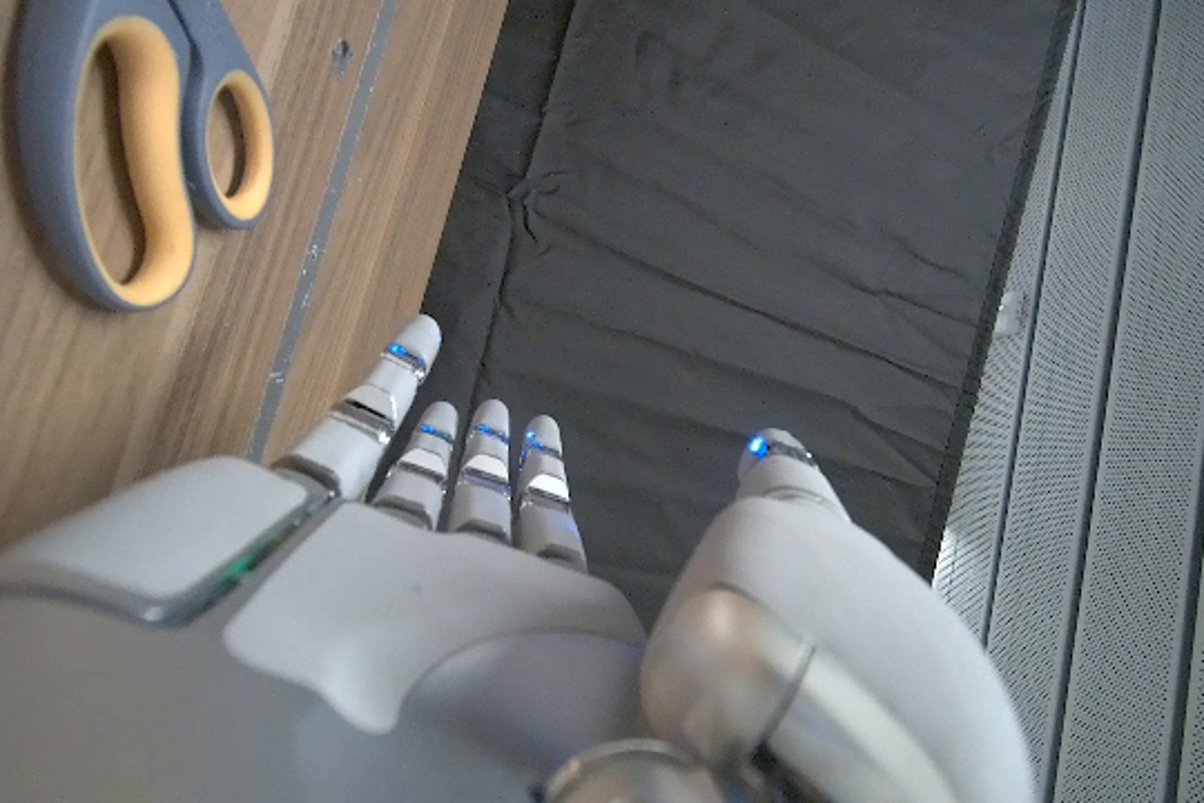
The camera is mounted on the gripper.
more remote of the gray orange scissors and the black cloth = black cloth
